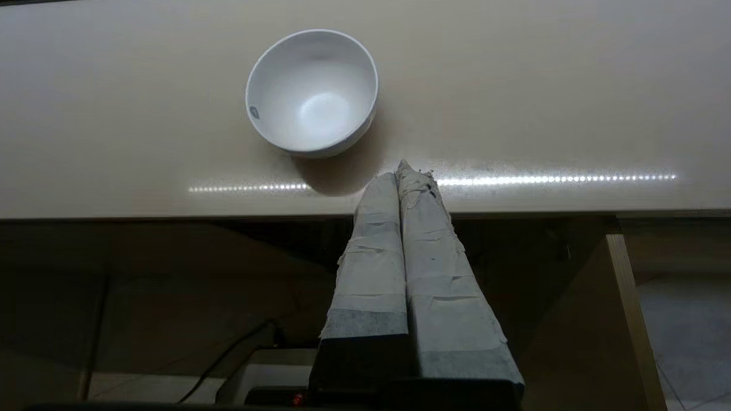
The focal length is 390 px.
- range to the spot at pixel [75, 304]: 1263 millimetres
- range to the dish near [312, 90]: 383 millimetres
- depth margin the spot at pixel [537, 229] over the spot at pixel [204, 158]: 151 millimetres
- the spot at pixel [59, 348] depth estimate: 1221 millimetres
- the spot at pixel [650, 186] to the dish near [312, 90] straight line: 319 millimetres
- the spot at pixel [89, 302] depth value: 1326 millimetres
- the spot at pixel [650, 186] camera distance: 335 millimetres
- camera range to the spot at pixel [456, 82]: 382 millimetres
